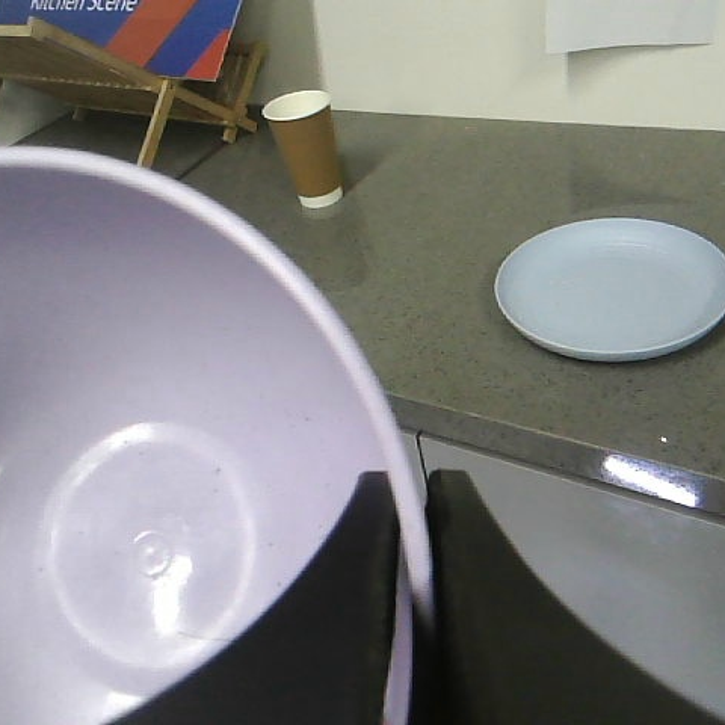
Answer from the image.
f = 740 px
What is the longest measurement of the cup at <301, 120>? In inches, please. Answer: I'd say 6in.
The cup at <301, 120> — how wide is it in reality? In inches, please. Answer: Close to 3in.
I need to know which is nearer the camera, the cup at <301, 120> or the plate at <609, 290>. Answer: The plate.
